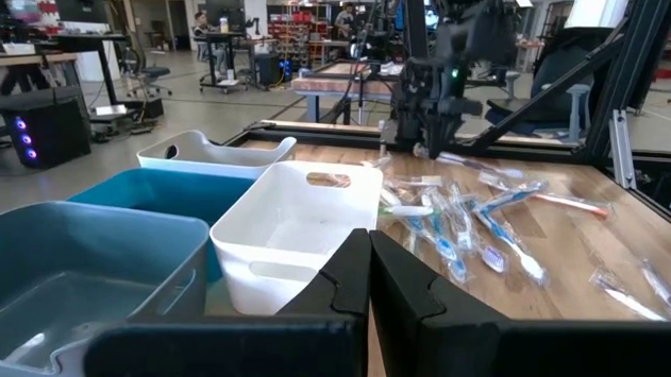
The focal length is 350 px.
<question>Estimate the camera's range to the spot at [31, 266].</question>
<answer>33.3 centimetres</answer>
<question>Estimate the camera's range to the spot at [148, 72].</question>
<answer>459.7 centimetres</answer>
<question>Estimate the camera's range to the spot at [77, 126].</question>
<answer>312.7 centimetres</answer>
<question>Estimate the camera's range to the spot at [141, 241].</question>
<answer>33.0 centimetres</answer>
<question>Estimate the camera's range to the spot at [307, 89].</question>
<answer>173.0 centimetres</answer>
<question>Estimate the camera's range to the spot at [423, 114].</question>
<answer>58.5 centimetres</answer>
